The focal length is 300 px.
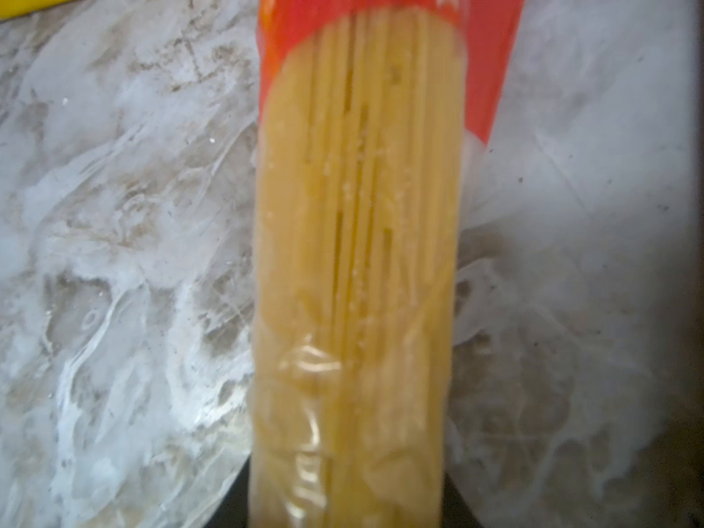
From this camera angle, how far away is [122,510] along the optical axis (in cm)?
11.2

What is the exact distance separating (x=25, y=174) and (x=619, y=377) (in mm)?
242

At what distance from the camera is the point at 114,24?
12.6 cm

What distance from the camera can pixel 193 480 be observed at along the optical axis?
0.357 feet

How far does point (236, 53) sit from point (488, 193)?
111 mm

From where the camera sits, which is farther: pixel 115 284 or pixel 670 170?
pixel 115 284

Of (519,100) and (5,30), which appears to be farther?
(5,30)

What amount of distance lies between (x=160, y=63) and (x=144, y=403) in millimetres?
132

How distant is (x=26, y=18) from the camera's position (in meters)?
0.133

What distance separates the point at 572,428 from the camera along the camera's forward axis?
0.094 metres

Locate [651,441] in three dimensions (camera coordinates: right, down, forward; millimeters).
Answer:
(88, 49, 91)

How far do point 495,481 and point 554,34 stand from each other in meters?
0.139

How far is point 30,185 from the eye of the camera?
12.7 centimetres

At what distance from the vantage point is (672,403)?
0.091 m

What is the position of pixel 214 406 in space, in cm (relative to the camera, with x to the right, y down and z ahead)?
(-5.2, 5.0, 11.0)

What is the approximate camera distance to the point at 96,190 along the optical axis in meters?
0.122

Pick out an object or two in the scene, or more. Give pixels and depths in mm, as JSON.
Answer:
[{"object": "table", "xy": [85, 273], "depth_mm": 120}]

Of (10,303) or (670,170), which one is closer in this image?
(670,170)
